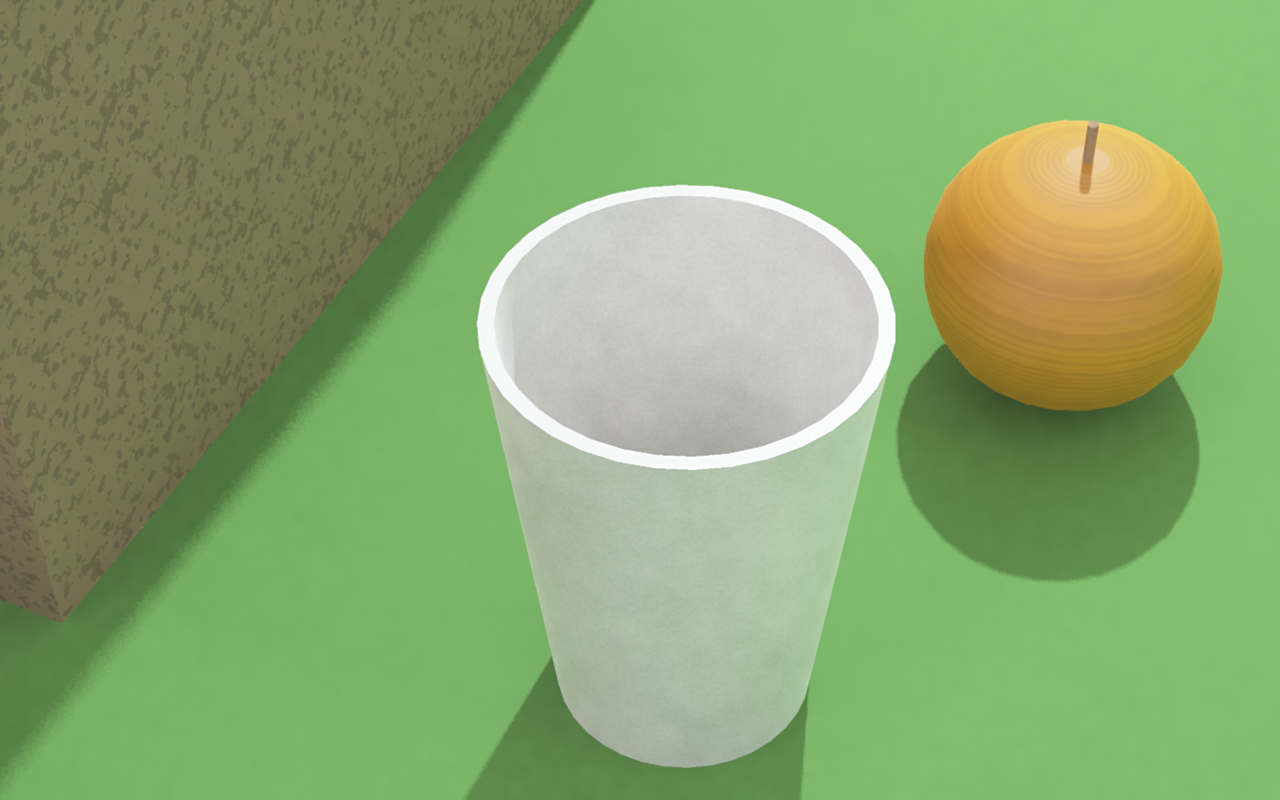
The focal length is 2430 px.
(1) In terms of depth, which comes first from the camera: the point at (1268,147) or the cup located at (685,369)?
Solution: the cup located at (685,369)
(2) Estimate the distance between the camera and the point at (1094,109). Report lengths in centimetres.
Solution: 65.5 centimeters
(3) For this image, determine the depth of the point at (295,67). Report lengths in centimetres.
Solution: 55.0 centimeters
(4) What's the camera's distance to the point at (981,181) in centimetres?
Solution: 54.7 centimeters
